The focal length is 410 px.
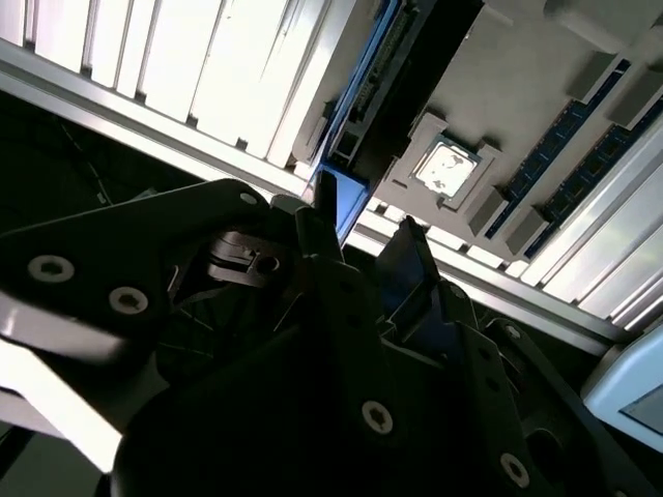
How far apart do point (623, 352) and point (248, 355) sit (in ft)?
1.316

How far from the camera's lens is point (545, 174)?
0.299 meters

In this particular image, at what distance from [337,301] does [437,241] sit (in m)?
0.272

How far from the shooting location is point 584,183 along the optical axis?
0.280 m

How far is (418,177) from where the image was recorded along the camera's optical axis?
0.971 ft

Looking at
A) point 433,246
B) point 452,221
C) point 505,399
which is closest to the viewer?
point 505,399

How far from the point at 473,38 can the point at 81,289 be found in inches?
10.73

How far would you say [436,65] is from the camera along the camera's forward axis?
5.23 inches

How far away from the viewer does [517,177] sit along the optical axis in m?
0.295

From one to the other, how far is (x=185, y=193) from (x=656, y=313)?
428 mm

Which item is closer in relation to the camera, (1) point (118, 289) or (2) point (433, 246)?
(1) point (118, 289)

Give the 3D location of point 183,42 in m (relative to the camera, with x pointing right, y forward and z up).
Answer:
(-0.100, 0.276, 0.139)

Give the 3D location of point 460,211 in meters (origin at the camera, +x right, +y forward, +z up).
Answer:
(0.099, 0.312, 0.026)

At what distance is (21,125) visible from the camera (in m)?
1.158

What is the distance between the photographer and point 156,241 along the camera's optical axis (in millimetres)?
81

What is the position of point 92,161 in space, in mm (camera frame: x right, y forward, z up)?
(-701, 1199, 252)

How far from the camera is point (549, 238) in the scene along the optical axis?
0.298m

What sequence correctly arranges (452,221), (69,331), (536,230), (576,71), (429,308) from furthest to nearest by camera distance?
(452,221) → (536,230) → (576,71) → (429,308) → (69,331)

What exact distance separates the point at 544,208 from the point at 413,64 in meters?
0.222

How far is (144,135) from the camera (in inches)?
12.27

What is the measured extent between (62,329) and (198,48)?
10.53 inches

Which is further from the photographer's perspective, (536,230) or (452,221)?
(452,221)

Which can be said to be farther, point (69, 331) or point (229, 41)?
point (229, 41)
